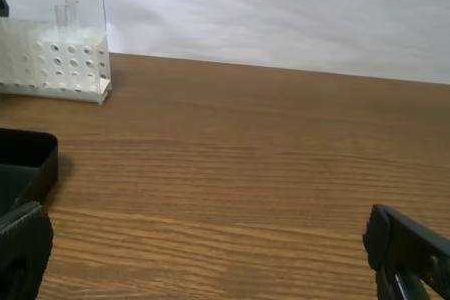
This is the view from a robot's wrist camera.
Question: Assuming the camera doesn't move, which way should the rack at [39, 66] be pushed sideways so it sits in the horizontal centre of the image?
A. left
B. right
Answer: B

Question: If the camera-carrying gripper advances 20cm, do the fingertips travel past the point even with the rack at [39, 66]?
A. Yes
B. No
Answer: B

